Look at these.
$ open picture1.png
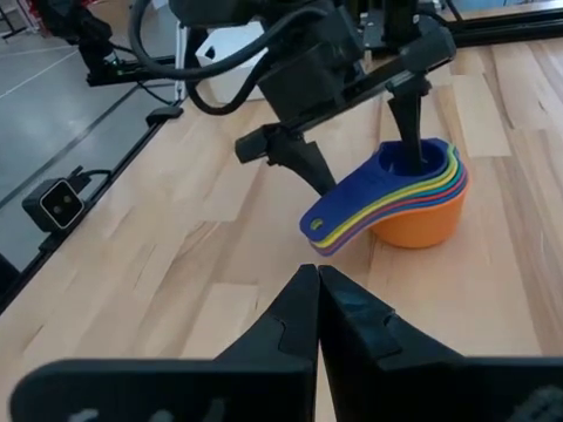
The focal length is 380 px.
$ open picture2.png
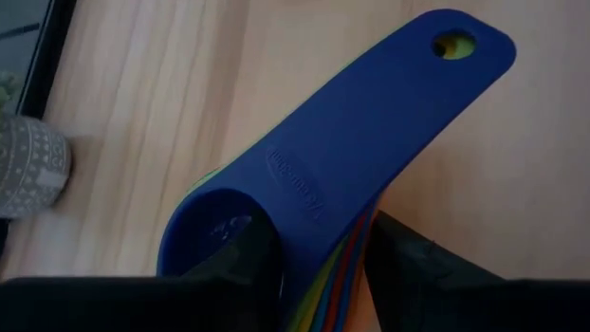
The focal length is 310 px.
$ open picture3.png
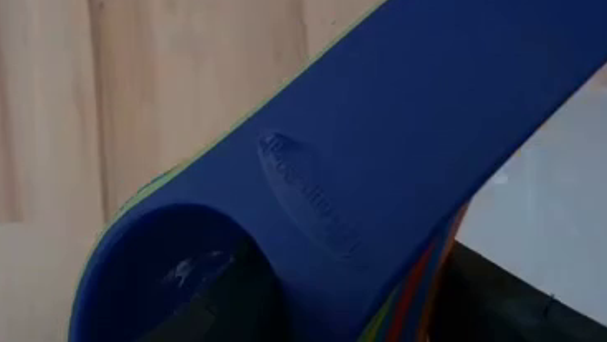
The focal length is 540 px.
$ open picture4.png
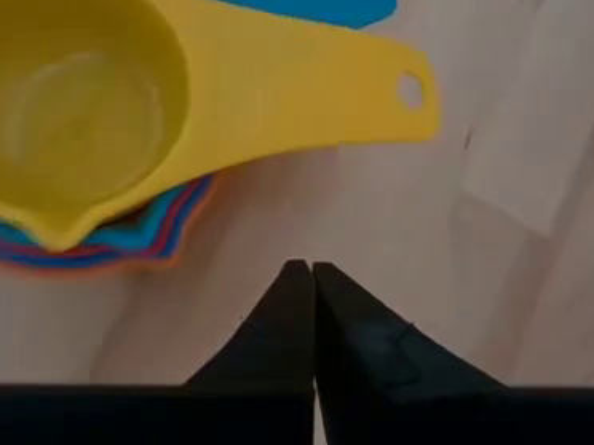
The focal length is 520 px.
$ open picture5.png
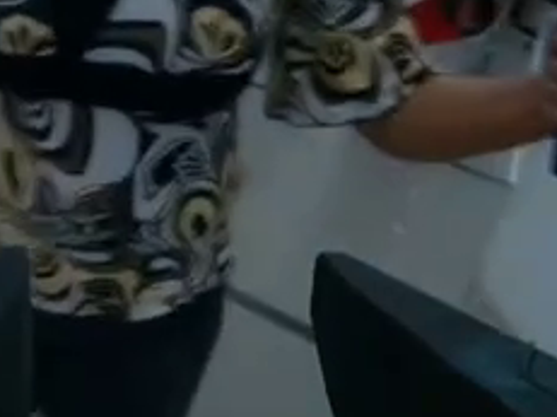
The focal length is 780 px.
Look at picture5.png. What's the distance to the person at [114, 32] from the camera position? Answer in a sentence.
It's 0.575 meters away.
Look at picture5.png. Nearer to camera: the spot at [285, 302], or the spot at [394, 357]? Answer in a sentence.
The nearer one is the spot at [394, 357].
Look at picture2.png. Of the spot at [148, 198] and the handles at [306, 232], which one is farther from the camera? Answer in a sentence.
That would be the spot at [148, 198].
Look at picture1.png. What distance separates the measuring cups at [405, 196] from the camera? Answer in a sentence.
That's 0.275 meters.
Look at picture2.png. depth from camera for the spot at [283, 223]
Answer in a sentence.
The depth is 0.082 meters.
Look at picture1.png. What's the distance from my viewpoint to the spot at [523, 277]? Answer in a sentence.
The camera is 0.281 meters from the spot at [523, 277].
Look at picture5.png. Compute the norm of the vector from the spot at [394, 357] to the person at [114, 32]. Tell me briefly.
Straight line: 0.526 meters.
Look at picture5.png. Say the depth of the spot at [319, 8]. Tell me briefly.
0.623 meters or so.
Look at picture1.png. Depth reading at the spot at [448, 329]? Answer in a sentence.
That's 0.262 meters.
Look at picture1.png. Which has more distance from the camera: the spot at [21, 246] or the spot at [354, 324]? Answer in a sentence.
The farther one is the spot at [21, 246].
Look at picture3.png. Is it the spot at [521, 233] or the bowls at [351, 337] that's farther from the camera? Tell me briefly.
Probably the spot at [521, 233].
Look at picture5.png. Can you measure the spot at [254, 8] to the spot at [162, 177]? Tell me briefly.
roughly 0.162 meters
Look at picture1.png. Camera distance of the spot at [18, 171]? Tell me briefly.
2.393 meters from the camera.
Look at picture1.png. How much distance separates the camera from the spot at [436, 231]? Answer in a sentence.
The camera is 0.302 meters from the spot at [436, 231].
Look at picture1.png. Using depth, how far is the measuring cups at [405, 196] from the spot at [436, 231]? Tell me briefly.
roughly 0.051 meters
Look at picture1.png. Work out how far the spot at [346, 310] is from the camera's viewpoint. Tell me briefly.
Somewhere near 0.076 meters.
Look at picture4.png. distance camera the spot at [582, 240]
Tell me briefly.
Looks like 0.214 meters.
